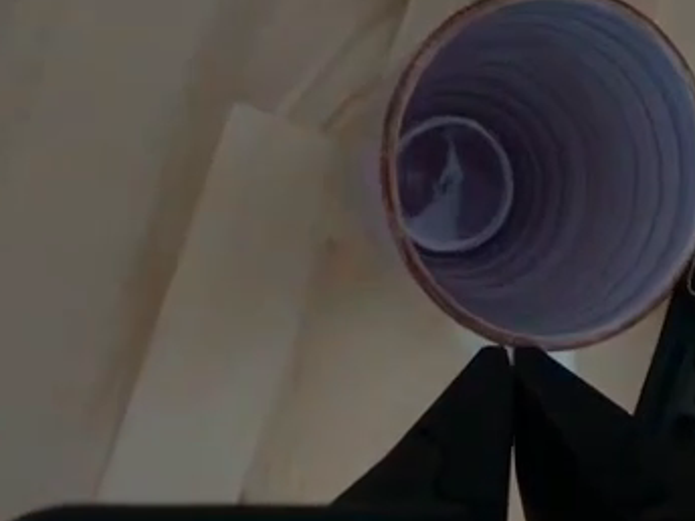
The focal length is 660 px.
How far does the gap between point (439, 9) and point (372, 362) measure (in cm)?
14.8

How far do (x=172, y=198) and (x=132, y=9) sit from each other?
2.64 inches

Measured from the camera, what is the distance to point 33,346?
243 millimetres

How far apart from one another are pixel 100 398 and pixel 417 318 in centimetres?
12.2

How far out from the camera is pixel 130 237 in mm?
248

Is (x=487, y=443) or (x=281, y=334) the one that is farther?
(x=281, y=334)

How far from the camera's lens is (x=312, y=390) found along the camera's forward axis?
0.265 metres

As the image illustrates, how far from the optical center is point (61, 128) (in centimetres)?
24.1

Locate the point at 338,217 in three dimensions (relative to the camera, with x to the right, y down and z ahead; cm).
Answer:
(-0.2, -1.7, 26.3)

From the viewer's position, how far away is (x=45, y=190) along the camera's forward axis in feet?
0.792

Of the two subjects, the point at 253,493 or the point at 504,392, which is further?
the point at 253,493

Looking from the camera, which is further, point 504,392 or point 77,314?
point 77,314

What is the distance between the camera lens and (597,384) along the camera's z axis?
0.930 feet

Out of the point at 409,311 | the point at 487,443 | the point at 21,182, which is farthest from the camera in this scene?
the point at 409,311

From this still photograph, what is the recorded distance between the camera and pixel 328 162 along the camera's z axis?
10.29 inches

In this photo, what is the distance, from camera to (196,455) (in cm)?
25.7

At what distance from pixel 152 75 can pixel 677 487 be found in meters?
0.231

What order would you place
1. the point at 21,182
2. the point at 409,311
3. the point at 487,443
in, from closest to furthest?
the point at 487,443 < the point at 21,182 < the point at 409,311

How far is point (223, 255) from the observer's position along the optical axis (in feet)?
0.836

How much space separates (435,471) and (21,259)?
214mm

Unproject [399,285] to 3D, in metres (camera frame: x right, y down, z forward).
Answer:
(0.022, 0.010, 0.271)

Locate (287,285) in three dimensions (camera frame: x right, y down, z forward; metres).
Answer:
(-0.022, 0.010, 0.261)

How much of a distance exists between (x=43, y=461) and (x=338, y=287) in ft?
0.391
